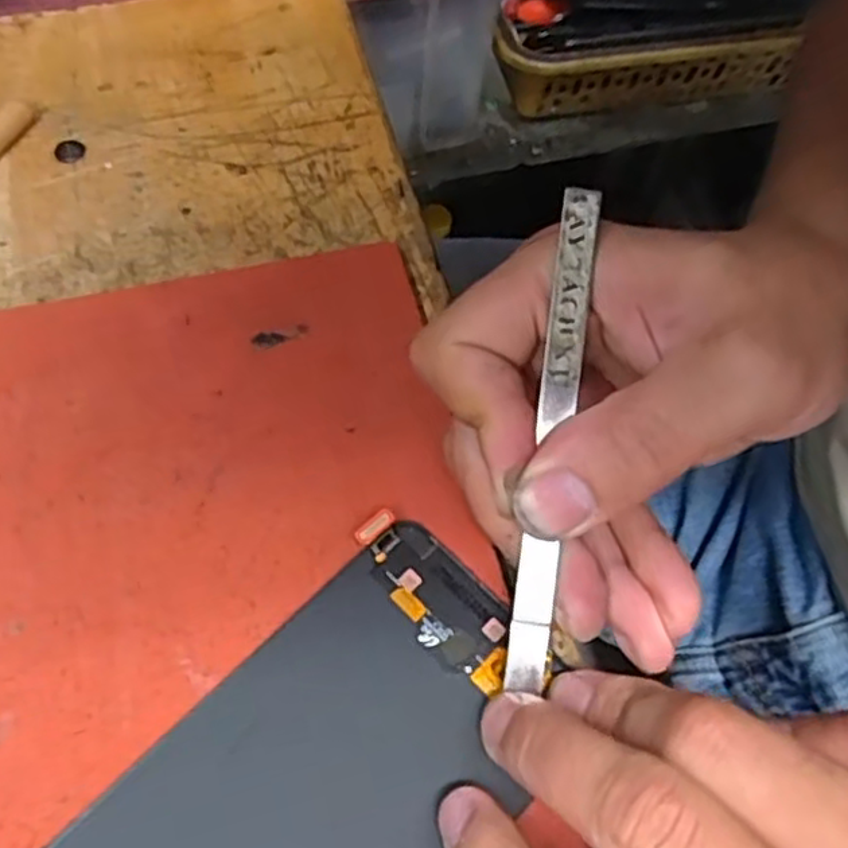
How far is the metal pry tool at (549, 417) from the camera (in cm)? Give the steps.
Edge pixels: (580, 188), (524, 694)
Real span across the view ≈ 12.2 cm
Span in the image = √((580 - 524)² + (694 - 188)²) = 509 px
Focal length ≈ 840 px
Depth = focal length · real span / span in the image = 840 · 12.2 / 509 = 20.1 cm
